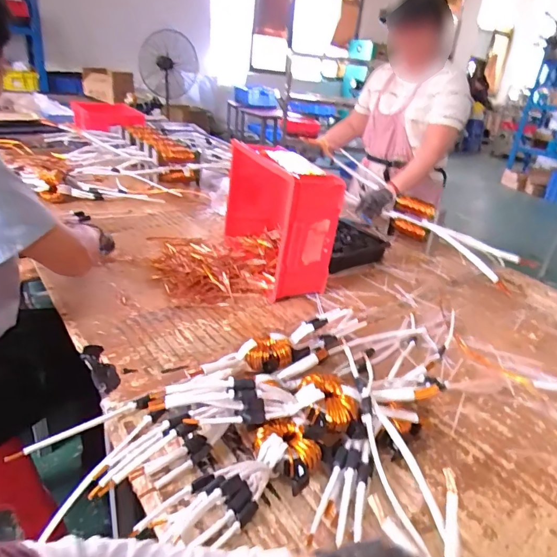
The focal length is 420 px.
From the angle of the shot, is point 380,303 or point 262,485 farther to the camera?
point 380,303

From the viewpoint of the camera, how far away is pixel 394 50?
1.416m

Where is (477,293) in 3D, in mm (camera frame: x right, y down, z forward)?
(547, 41, 1143)

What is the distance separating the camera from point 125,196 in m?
1.480

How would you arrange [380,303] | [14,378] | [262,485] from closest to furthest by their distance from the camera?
[262,485]
[14,378]
[380,303]

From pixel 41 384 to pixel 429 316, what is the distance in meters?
0.855

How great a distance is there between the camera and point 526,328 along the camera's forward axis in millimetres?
1007

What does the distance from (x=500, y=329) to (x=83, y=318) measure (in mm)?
925

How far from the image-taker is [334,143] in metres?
1.843

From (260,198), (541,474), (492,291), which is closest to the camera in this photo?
(541,474)

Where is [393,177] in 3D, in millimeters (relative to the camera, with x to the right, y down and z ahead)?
(414, -365, 1496)

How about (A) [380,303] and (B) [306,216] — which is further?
(A) [380,303]

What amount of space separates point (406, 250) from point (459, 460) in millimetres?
839

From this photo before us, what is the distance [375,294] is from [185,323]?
48.9cm

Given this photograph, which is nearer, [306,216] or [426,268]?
[306,216]

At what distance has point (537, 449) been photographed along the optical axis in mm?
685

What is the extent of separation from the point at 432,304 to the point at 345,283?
23.0 centimetres

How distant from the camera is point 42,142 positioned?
189.3 cm

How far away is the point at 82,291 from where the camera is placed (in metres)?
0.976

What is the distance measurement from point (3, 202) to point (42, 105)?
213.1 cm

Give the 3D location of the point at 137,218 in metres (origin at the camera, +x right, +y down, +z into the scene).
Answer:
(-0.446, -0.192, 1.362)

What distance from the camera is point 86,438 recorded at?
4.624 ft

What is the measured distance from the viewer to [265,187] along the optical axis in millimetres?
1306
